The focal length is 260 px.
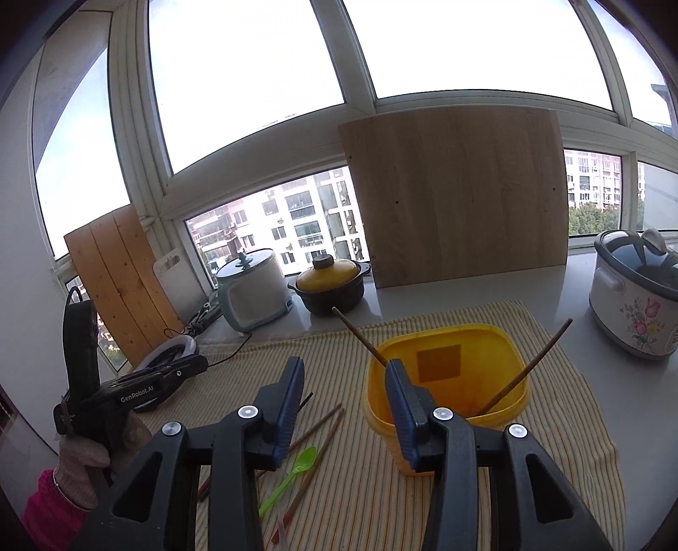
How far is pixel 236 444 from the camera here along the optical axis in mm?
61

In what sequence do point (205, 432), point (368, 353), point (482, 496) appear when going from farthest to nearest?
point (368, 353), point (482, 496), point (205, 432)

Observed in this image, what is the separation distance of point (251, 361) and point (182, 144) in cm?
68.7

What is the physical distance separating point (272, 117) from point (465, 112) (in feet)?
1.55

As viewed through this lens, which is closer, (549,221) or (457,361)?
(457,361)

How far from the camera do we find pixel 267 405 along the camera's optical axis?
0.08 metres

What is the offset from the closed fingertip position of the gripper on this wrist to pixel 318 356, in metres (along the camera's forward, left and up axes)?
(0.351, 0.044, -0.080)

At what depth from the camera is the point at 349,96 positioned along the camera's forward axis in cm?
47.5

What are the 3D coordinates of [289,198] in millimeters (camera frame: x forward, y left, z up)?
(694, 147, 273)

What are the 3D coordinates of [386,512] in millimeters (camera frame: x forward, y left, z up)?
(210, -50, -240)

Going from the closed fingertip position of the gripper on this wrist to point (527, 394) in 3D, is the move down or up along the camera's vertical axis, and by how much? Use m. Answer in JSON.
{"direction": "down", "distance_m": 0.042}

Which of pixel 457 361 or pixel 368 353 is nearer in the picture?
pixel 457 361

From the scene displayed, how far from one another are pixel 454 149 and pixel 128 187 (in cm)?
96.3

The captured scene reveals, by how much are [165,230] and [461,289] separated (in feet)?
2.99

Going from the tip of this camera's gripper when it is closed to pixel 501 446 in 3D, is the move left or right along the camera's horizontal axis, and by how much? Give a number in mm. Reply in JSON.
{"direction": "right", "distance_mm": 51}

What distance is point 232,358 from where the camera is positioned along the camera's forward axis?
53.0cm

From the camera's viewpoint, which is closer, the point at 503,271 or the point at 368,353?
the point at 368,353

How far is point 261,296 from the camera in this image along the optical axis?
1.991 feet

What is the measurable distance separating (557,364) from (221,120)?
3.106 ft

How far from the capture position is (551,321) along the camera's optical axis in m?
0.38

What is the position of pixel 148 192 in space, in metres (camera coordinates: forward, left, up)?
(0.643, 0.643, 0.340)

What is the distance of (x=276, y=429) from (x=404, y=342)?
0.679 ft

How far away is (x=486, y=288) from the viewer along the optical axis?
1.748 feet

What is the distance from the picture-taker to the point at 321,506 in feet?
0.76

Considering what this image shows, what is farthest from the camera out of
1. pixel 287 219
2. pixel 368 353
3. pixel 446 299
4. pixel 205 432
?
pixel 287 219

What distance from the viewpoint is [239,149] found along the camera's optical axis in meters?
0.57

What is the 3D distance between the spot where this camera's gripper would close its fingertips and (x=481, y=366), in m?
0.20
